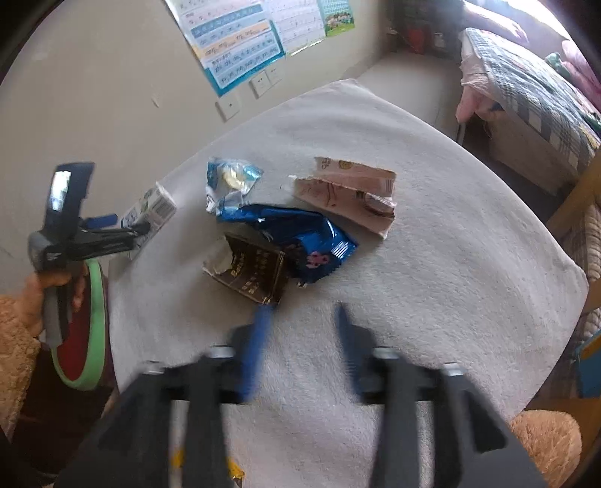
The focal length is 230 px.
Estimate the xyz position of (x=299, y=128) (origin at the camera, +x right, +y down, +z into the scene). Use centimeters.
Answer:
(-0.1, -18.5, 30.8)

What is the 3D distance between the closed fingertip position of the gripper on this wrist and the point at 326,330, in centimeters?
6.0

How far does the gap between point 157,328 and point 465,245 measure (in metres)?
0.339

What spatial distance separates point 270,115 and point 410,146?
245 mm

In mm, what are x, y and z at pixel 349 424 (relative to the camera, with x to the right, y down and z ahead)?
(38, 133, 140)

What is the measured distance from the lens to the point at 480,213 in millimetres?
183

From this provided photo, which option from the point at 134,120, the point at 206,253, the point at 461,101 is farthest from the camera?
the point at 134,120

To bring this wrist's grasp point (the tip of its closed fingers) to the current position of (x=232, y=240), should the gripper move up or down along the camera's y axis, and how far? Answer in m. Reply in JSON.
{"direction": "up", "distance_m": 0.048}

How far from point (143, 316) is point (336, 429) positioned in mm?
252

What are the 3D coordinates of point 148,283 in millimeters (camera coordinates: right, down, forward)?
(-201, 40, 255)

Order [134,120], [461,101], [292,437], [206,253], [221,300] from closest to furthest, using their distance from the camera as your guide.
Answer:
[292,437], [221,300], [206,253], [461,101], [134,120]

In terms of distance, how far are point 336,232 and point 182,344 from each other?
0.625 feet

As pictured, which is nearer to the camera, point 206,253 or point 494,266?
point 494,266

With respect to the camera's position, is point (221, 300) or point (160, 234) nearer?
point (221, 300)

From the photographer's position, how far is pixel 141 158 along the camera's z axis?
513 millimetres

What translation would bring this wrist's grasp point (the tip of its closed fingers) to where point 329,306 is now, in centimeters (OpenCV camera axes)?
(2.3, 0.8, 5.8)

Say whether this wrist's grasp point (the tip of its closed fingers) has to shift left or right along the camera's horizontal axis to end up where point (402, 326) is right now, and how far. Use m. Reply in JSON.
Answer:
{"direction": "right", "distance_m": 0.080}

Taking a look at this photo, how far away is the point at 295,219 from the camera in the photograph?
0.632 feet

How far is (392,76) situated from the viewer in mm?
1179

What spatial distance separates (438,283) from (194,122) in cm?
78.0

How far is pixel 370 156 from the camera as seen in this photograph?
0.250m

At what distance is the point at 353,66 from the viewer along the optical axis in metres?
1.131

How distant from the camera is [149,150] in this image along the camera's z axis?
52.5 centimetres

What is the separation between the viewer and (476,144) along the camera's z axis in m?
0.330

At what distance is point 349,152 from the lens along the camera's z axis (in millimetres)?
261

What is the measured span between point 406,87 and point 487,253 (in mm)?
1497

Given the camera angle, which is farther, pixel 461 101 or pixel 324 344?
pixel 461 101
